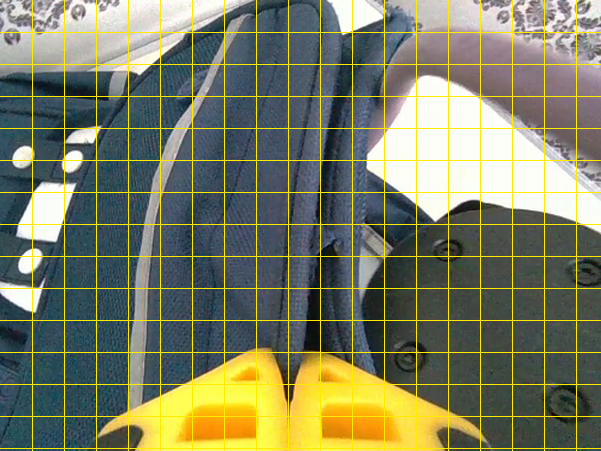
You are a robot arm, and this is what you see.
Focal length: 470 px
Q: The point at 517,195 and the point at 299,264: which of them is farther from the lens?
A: the point at 517,195
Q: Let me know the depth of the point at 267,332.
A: 10 centimetres
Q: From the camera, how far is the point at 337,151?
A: 11 centimetres
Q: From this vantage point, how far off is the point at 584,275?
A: 10 centimetres
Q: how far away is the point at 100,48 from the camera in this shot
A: 44 centimetres
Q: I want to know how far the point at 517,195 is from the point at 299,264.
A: 44 centimetres
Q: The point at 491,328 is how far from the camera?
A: 10 centimetres
